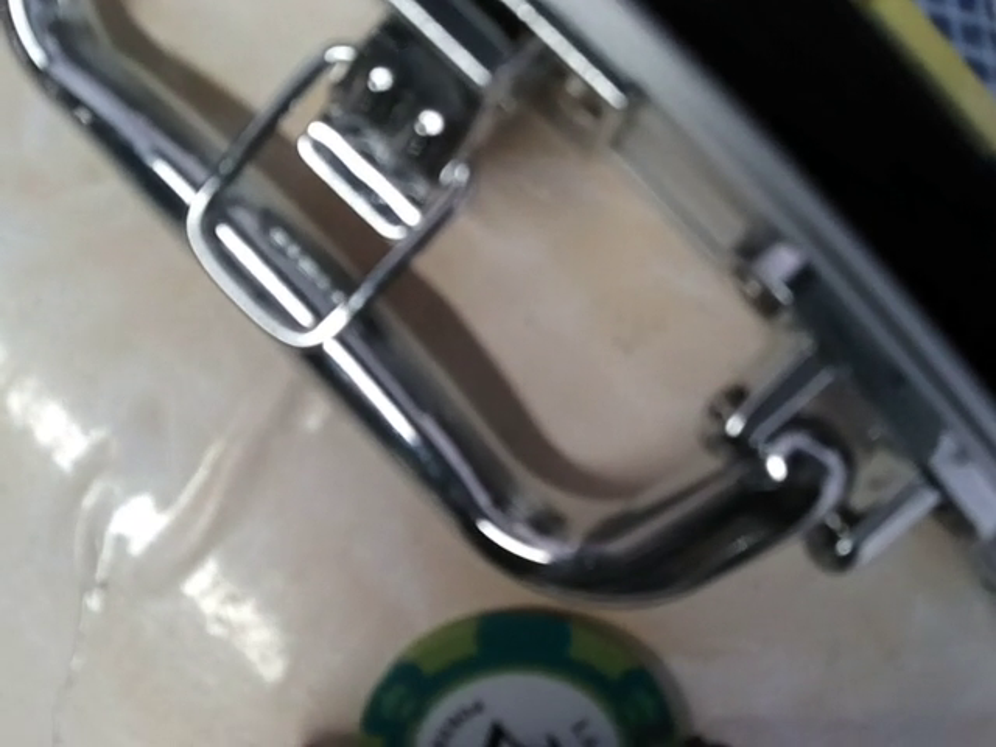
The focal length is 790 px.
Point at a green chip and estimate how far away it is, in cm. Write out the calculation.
Position in the image: (523, 677)
Edges: (383, 678), (655, 678)
Size in pixels = 655 − 383 = 272 px
Actual size ≈ 3.3 cm
Distance = focal length × actual size ÷ size in pixels = 790 × 3.3 ÷ 272 = 9.6 cm
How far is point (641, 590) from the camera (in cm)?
7.5
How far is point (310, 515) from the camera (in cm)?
9.2
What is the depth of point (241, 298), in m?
0.075
